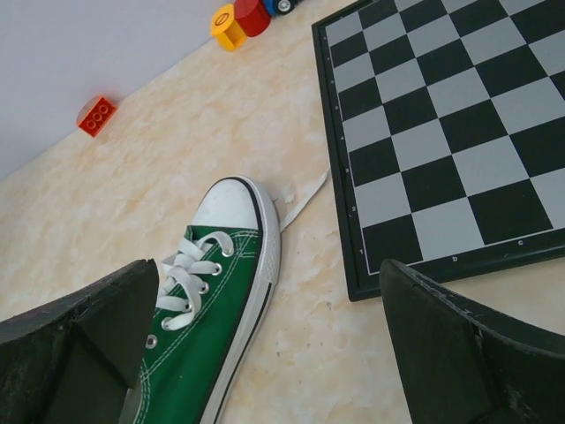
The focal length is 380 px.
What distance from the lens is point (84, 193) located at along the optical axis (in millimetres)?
559

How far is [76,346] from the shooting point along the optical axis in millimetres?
88

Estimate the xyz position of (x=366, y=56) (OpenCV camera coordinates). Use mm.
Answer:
(78, -144, 355)

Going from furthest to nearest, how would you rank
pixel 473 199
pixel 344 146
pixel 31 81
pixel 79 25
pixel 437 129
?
pixel 31 81
pixel 79 25
pixel 344 146
pixel 437 129
pixel 473 199

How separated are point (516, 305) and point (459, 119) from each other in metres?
0.131

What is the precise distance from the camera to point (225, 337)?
277mm

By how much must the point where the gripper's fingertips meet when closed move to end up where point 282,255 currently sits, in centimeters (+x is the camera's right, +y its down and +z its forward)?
(0.6, 1.5, 17.4)

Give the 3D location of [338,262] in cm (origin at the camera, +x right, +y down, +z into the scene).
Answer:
(4.3, 3.9, 29.3)

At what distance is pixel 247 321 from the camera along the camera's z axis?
0.286 meters

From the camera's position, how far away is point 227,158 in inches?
16.65

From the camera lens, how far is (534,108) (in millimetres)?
250

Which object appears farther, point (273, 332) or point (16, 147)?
point (16, 147)

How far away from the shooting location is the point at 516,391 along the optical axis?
67 millimetres

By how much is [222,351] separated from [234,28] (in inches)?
16.69

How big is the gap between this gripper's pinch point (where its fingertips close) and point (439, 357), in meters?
0.071

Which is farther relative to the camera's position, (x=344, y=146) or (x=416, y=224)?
(x=344, y=146)

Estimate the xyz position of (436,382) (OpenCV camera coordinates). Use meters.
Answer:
(0.040, 0.044, 0.099)

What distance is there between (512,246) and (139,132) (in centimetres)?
49.9

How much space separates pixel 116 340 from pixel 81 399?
2.1 centimetres

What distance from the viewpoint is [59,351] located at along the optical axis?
0.267 ft

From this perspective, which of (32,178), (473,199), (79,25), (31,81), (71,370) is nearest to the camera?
(71,370)

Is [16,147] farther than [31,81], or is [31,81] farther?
[16,147]

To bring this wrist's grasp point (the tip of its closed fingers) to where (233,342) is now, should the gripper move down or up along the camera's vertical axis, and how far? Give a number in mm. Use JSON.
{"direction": "down", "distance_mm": 74}

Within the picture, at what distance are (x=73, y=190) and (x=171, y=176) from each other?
22.3 centimetres

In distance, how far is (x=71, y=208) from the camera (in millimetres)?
554

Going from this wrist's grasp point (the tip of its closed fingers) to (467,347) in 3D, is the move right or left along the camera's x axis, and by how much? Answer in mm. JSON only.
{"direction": "right", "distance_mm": 47}

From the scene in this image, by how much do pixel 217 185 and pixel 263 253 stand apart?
0.261ft
